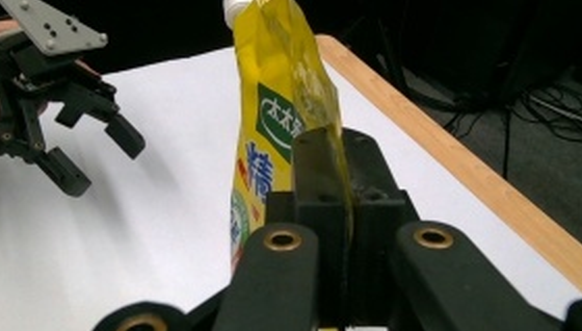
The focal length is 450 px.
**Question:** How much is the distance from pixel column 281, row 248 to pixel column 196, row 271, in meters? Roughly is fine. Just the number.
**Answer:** 0.36

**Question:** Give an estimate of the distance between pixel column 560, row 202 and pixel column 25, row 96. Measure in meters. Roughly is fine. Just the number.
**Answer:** 1.56

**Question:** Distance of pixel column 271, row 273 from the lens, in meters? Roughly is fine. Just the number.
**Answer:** 0.06

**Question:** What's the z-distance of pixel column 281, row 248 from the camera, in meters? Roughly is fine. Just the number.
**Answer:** 0.07

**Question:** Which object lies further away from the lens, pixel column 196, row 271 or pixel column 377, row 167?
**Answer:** pixel column 196, row 271

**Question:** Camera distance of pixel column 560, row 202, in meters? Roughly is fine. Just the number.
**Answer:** 1.47

